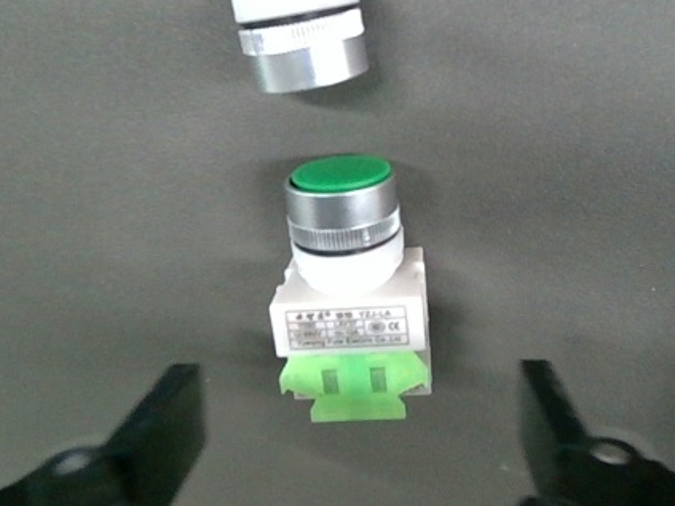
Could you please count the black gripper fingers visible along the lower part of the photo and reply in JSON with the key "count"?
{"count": 2}
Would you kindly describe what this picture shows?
A push button switch with a green cap, a silver collar, a white body and a bright green base lies on a grey surface between two black gripper fingers, with part of a similar white and silver object at the top edge.
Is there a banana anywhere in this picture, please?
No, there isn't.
Find the gripper displacement, left-right and up-down in the camera view, that aligns it with the green-capped button near (347, 264). Report lengths in cm. Roughly is fine. Write numbers in words.
Left zero centimetres, then up four centimetres.
